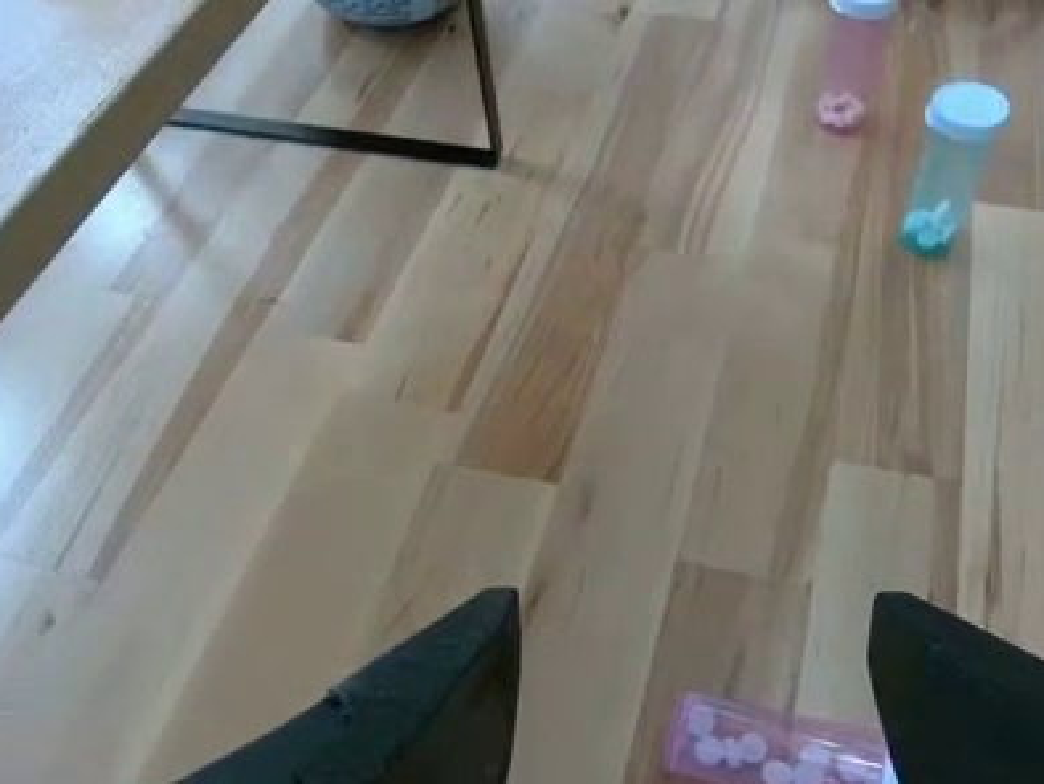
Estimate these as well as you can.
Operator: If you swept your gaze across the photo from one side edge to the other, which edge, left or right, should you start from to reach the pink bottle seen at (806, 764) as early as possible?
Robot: right
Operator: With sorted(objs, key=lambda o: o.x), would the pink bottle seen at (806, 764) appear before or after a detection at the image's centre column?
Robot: after
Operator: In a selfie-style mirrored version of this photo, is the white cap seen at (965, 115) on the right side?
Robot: no
